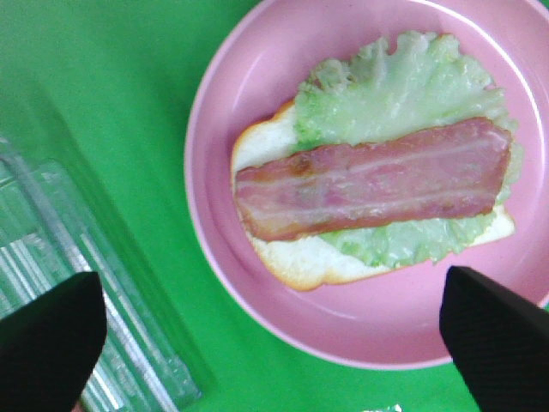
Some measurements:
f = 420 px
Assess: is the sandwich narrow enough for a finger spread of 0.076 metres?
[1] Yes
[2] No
[2]
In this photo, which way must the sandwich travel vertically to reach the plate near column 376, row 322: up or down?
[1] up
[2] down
[2]
